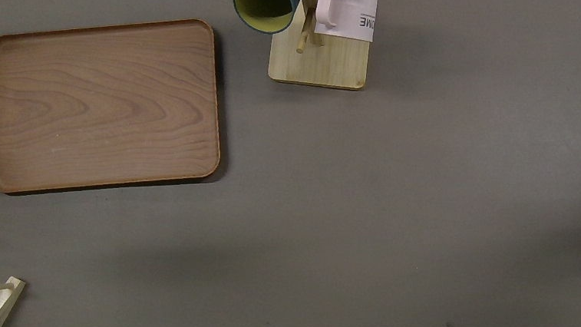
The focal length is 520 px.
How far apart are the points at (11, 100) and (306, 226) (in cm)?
52.8
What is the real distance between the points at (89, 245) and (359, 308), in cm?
44.7
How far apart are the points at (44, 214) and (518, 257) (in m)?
0.769
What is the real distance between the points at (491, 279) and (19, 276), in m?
0.753
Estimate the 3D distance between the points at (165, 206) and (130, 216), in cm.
5.7
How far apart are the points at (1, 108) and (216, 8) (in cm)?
38.7
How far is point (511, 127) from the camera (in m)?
0.870
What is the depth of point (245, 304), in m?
0.842
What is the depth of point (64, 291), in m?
0.837
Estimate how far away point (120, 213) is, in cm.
84.6
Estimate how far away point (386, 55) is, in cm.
87.7
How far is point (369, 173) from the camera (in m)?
0.855
